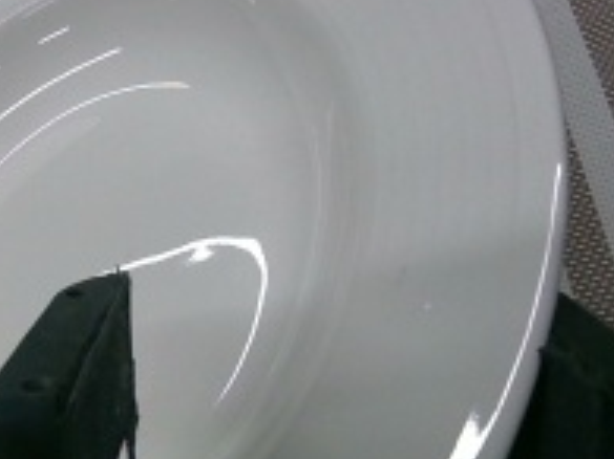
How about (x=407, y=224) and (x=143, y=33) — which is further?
(x=143, y=33)

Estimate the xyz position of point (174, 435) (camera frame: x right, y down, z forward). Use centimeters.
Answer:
(-2.6, 4.1, 13.2)

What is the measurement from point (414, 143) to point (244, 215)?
0.190 ft

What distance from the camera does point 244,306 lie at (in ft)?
0.444

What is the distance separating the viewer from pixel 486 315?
3.13 inches

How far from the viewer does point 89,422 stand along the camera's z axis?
72 mm

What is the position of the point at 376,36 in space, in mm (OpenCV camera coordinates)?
(10, -29, 107)

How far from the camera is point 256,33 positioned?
0.148 m

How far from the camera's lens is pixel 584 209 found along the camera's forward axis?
0.622ft

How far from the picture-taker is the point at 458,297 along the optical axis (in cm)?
8.2

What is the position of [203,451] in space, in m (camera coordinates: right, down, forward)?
(-0.020, 0.042, 0.125)

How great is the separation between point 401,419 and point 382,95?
4.7 centimetres

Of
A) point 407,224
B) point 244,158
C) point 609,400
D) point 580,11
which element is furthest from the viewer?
point 580,11

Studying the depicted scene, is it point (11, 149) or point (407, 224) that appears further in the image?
point (11, 149)

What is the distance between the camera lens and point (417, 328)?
83 millimetres

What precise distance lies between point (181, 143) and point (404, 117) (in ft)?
0.270

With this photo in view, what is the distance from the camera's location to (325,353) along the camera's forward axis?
87 millimetres

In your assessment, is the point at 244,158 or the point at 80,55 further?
the point at 80,55

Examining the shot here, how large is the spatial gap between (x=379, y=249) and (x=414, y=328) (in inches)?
0.49

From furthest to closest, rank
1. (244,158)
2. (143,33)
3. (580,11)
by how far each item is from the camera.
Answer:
(580,11), (143,33), (244,158)

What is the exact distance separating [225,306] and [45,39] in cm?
9.8

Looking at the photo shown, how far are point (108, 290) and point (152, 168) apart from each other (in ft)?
0.278

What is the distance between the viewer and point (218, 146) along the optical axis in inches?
6.30
